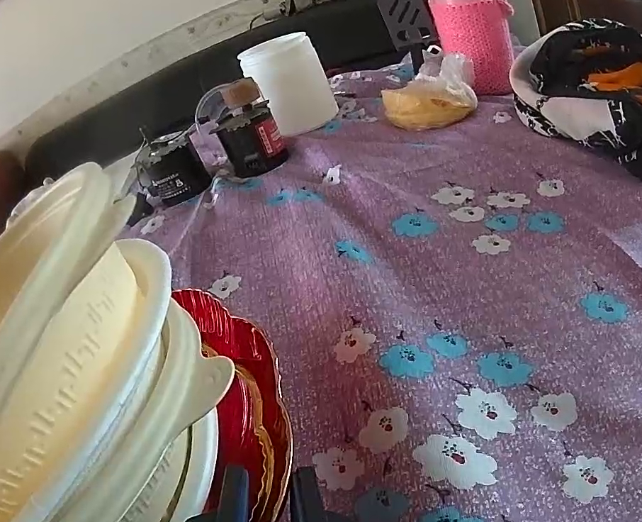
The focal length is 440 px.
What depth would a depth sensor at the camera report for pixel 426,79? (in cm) 41.3 cm
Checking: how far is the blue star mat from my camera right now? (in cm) This photo doesn't show any blue star mat.
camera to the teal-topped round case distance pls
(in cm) There isn't a teal-topped round case in this view.
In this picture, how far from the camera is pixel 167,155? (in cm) 41.3 cm
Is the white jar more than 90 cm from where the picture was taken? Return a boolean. false
